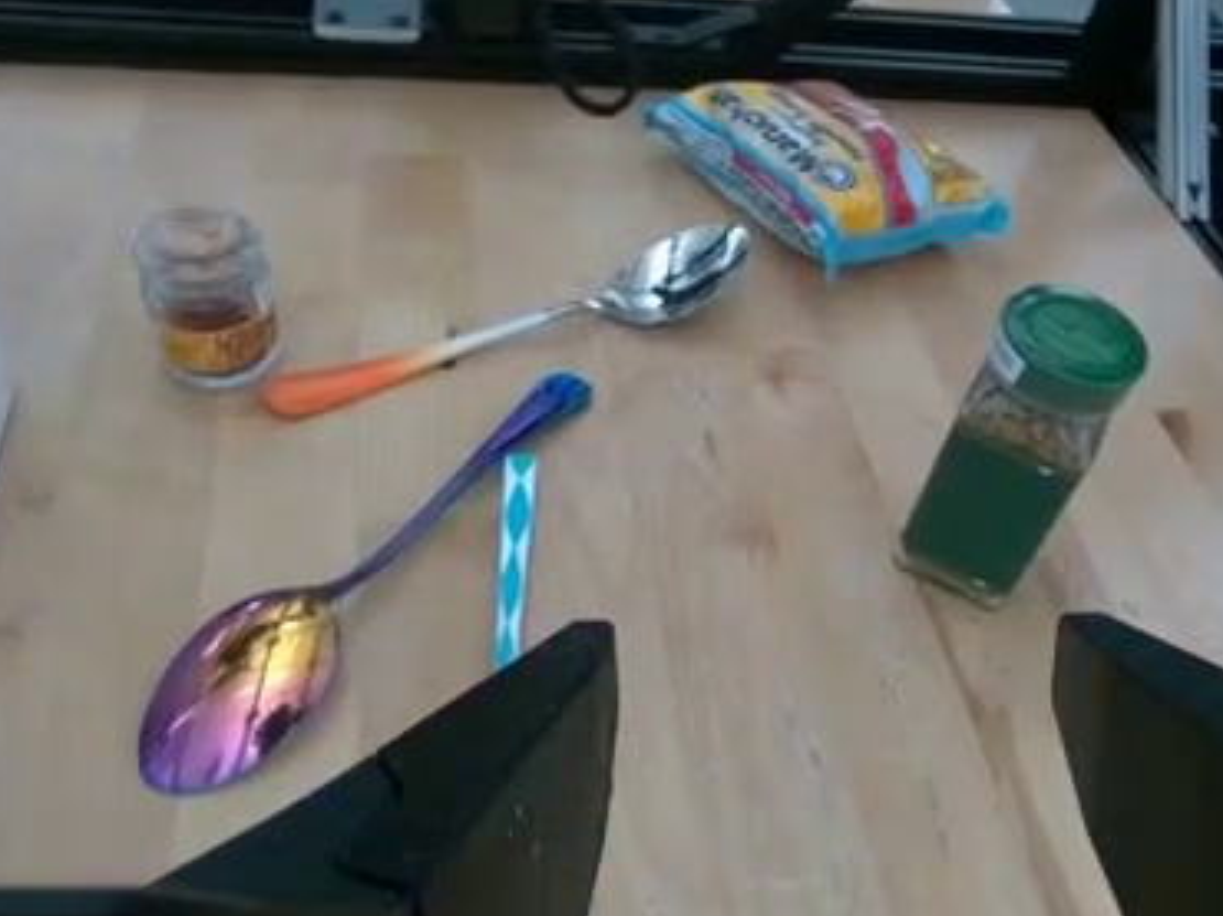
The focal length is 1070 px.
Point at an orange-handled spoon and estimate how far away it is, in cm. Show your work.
Location: (666, 286)
Edges: (284, 416), (745, 252)
Size in pixels = √((745 - 284)² + (416 - 252)²) = 489 px
Real size ≈ 19.0 cm
Distance from the camera = focal length × real size / size in pixels = 1070 × 19.0 / 489 = 41.6 cm
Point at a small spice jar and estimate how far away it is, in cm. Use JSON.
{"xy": [1062, 368], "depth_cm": 30.3}
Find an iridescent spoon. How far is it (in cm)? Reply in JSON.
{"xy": [246, 679], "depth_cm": 29.8}
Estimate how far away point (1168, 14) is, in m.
0.579
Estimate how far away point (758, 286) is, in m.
0.474
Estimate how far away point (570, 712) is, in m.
0.085
